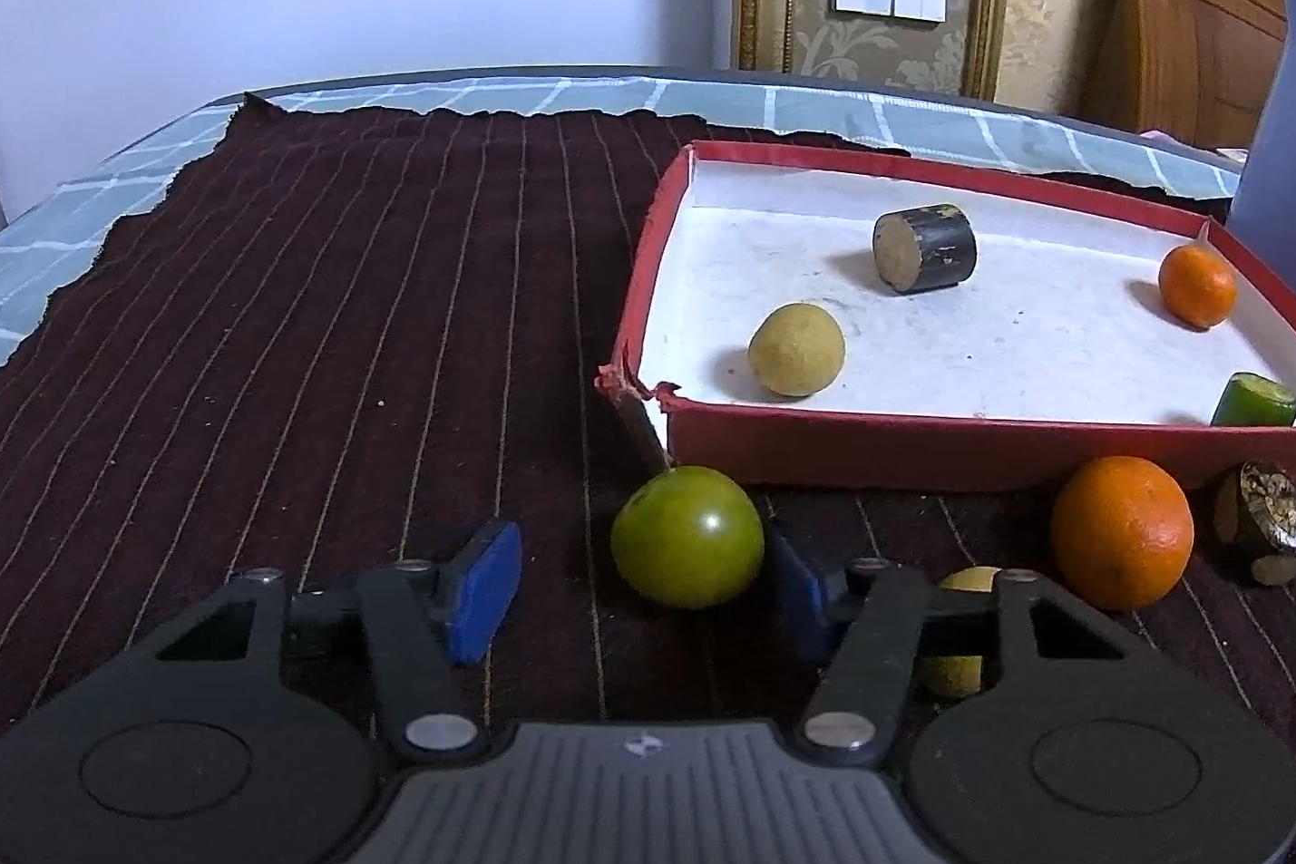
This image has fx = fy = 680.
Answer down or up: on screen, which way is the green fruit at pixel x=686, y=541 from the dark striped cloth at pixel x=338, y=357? Down.
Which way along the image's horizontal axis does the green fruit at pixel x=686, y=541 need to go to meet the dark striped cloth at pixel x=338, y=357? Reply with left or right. Left.
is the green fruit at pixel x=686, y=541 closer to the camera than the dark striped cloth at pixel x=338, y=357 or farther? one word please Closer.
